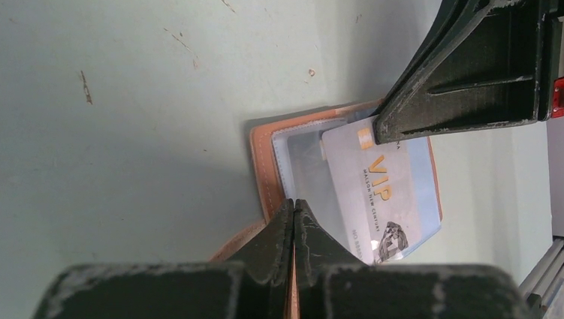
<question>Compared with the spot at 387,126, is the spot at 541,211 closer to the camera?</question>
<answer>No.</answer>
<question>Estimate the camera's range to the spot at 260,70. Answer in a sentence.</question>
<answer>The range from the camera to the spot at 260,70 is 15.2 cm.</answer>
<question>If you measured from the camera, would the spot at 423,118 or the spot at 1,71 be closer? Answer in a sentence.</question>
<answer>From the camera's viewpoint, the closer of the spot at 423,118 and the spot at 1,71 is the spot at 1,71.</answer>
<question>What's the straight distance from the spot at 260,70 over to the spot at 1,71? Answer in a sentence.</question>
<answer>The straight-line distance between the spot at 260,70 and the spot at 1,71 is 9.1 cm.</answer>
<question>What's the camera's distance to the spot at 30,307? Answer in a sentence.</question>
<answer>As far as I can tell, the spot at 30,307 is 9.8 cm from the camera.</answer>
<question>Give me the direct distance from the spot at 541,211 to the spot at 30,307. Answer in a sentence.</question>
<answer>The distance from the spot at 541,211 to the spot at 30,307 is 59.5 cm.</answer>
